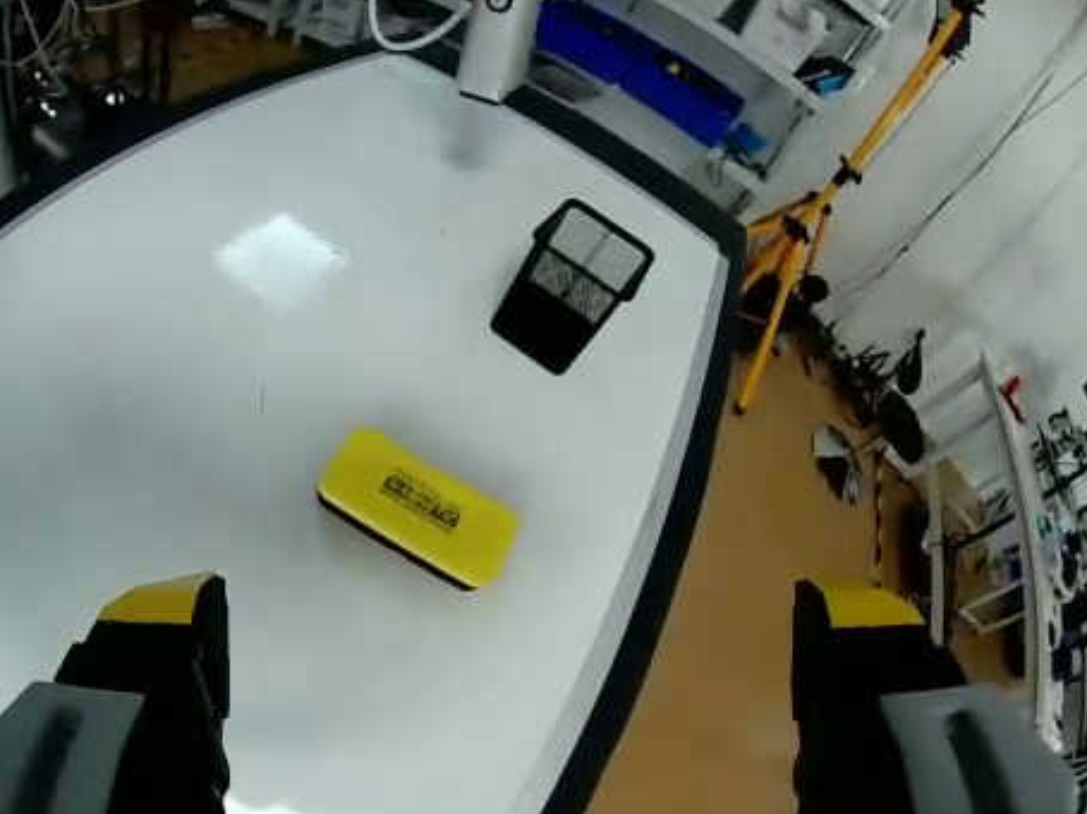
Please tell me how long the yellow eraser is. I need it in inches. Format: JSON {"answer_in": 4.3}
